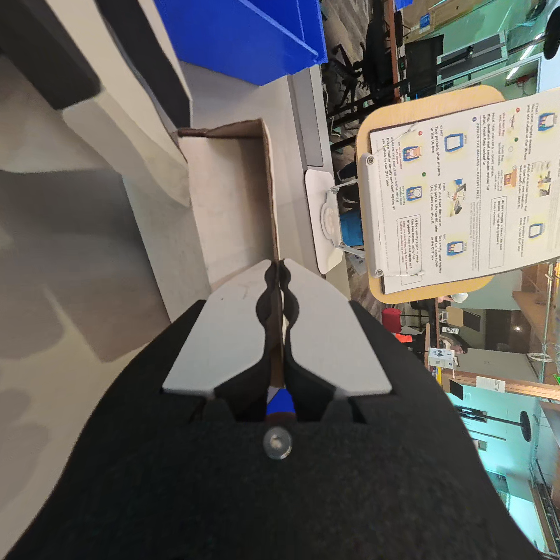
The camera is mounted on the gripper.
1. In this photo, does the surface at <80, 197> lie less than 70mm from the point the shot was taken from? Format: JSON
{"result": false}
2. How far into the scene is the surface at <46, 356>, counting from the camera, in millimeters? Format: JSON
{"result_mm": 158}
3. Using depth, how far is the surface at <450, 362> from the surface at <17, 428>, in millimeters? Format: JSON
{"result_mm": 3203}
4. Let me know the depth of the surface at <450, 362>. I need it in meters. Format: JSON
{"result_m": 2.524}
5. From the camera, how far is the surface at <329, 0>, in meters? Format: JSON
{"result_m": 2.429}
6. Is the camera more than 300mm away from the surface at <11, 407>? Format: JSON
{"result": false}
